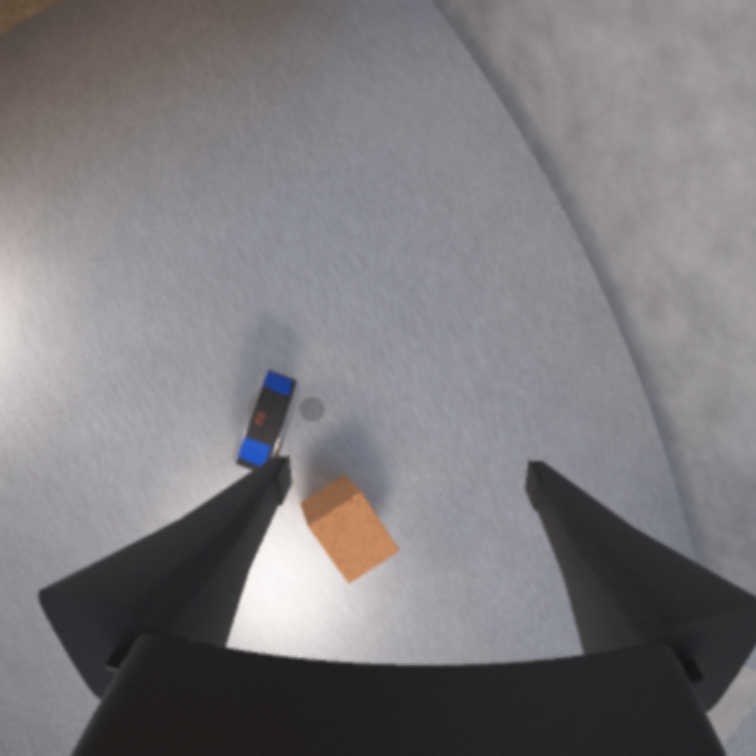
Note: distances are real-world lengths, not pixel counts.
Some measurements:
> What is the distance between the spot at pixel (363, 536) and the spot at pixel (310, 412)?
approx. 13 centimeters
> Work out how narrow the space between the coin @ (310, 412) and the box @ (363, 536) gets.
approx. 6 centimeters
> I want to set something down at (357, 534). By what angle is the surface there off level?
approx. 0°
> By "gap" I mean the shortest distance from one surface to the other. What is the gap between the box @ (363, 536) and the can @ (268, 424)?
approx. 5 centimeters
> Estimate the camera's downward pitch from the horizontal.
approx. 76°
